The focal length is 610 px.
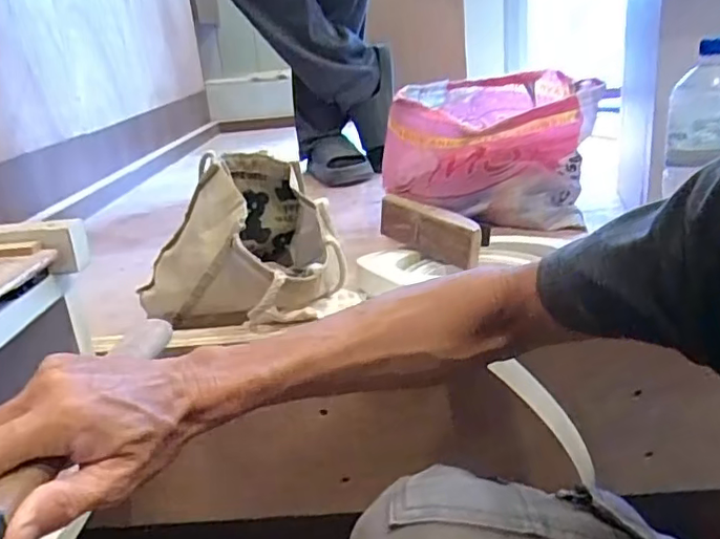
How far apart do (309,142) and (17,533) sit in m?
1.184

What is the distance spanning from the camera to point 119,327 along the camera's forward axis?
0.772 m

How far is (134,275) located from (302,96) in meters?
0.649

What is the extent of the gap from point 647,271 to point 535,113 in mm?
566

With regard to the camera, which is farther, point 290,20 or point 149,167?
point 149,167

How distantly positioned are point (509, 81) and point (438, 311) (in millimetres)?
687

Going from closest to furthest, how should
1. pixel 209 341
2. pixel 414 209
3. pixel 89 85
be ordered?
pixel 209 341
pixel 414 209
pixel 89 85

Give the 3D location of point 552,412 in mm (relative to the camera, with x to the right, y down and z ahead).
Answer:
(166, 124, 529)

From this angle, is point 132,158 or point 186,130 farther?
point 186,130

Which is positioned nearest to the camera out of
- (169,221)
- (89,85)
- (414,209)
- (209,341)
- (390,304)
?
(390,304)

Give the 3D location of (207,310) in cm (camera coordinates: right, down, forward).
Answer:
(-15.4, 4.2, 61.9)

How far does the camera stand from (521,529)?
31.4cm

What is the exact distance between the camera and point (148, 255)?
0.971 m

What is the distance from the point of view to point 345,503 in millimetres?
624

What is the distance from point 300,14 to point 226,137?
99.2 centimetres

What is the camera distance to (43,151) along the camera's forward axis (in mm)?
1178

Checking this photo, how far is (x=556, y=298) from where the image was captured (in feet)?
1.242

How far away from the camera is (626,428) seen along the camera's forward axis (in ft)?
1.941

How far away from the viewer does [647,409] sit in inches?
23.05

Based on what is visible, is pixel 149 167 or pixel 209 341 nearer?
pixel 209 341

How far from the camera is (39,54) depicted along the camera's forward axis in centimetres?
115.3

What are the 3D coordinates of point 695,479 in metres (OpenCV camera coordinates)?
(0.333, 0.209, 0.609)

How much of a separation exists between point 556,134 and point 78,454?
2.577ft
